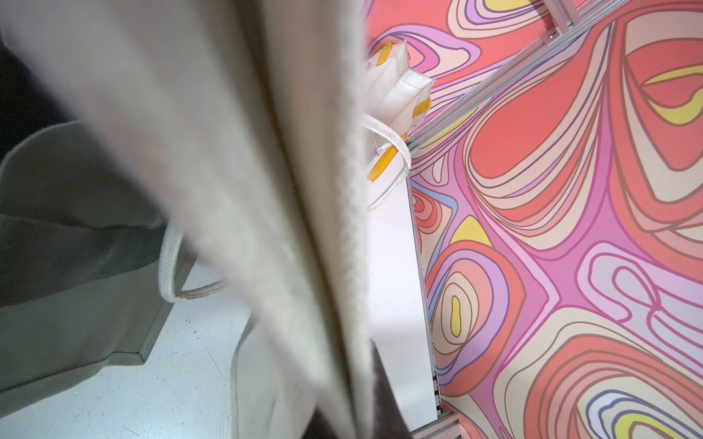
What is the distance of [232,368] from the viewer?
371 mm

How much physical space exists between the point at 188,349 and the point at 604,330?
2.201 feet

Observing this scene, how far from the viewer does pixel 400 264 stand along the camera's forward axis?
65.3cm

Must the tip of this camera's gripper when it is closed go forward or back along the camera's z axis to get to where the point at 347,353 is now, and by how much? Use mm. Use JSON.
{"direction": "back", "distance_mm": 29}

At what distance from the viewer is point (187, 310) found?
1.202ft

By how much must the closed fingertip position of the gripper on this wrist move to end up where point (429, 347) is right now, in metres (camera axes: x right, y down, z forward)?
(0.194, 0.265, 0.532)

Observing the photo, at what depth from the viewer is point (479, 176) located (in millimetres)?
653

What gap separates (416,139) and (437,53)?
0.937ft

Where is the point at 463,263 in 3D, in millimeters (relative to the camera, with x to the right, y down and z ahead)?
(292, 119, 652)

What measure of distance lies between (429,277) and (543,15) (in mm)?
634

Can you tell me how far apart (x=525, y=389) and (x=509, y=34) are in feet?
2.33

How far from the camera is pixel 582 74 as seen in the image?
1.650ft

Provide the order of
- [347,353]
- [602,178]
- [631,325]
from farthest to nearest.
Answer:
1. [602,178]
2. [631,325]
3. [347,353]

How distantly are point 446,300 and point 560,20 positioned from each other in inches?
25.18

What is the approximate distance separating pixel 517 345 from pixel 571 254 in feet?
0.68

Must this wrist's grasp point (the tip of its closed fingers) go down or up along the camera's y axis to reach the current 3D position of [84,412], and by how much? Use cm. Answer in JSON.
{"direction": "down", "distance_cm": 16.6}

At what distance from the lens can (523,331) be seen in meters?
0.52

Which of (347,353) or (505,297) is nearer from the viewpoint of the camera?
(347,353)

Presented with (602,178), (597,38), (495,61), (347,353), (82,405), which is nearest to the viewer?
(347,353)

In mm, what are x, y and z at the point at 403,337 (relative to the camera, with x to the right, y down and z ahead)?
(121, 273, 590)

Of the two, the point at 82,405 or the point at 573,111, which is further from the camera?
the point at 573,111

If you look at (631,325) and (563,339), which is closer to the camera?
(631,325)

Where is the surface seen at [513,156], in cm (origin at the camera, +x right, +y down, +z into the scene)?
(38.4, -13.5, 59.0)

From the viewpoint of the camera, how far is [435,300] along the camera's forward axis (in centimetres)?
70.9

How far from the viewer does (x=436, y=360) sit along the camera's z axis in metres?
0.68

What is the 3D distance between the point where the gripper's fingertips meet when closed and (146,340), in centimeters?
37.9

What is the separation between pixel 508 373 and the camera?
1.731 ft
